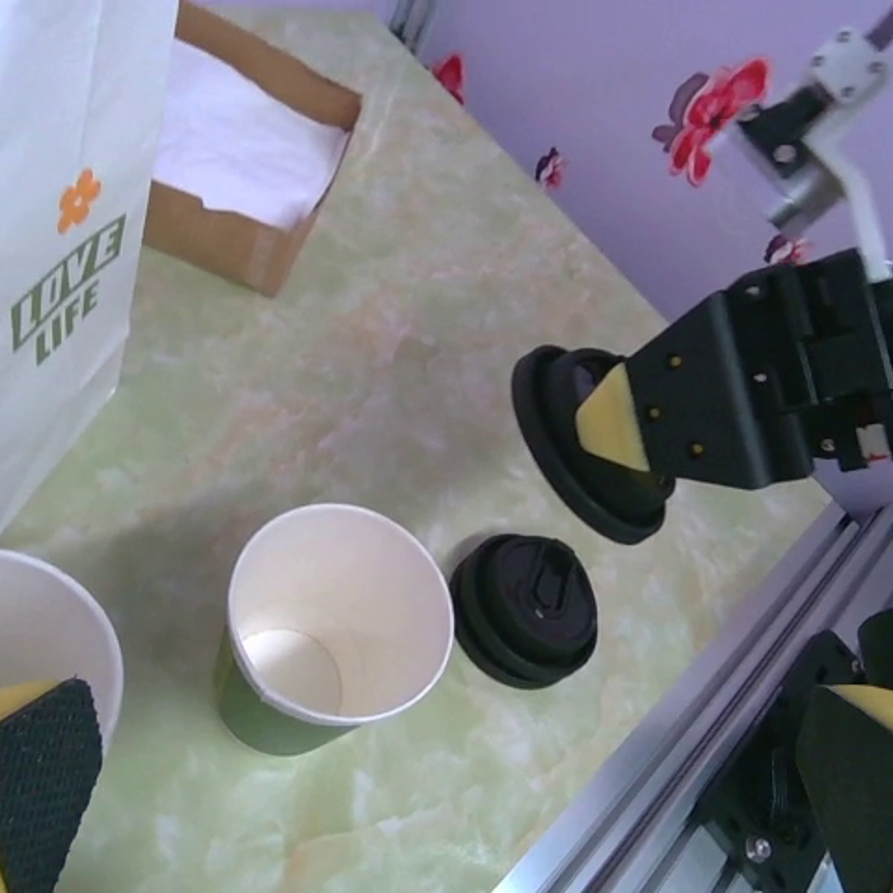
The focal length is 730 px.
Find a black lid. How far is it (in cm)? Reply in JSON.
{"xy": [523, 599], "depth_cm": 40.5}
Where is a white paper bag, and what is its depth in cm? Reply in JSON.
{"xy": [2, 119], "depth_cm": 19.6}
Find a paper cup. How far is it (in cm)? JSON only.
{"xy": [337, 637], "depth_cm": 36.4}
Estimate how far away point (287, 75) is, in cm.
59.0
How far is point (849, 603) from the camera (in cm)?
56.9
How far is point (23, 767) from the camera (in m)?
0.08
